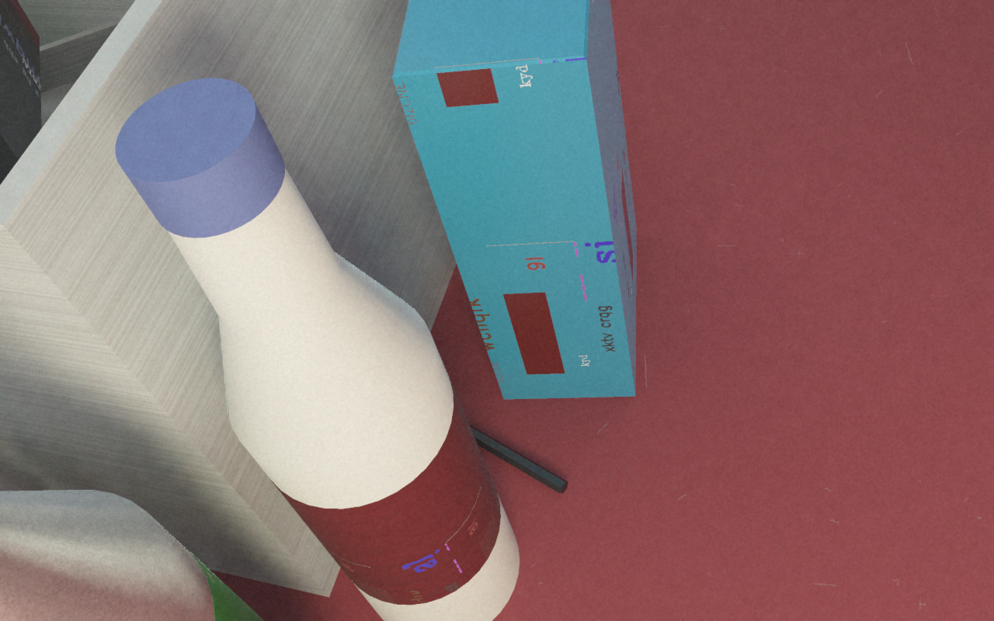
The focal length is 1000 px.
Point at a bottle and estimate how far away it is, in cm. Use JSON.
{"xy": [324, 366], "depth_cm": 24.4}
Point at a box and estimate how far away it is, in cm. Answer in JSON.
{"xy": [530, 183], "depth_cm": 31.6}
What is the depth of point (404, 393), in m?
0.261
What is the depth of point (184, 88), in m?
0.212
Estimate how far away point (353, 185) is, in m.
0.366
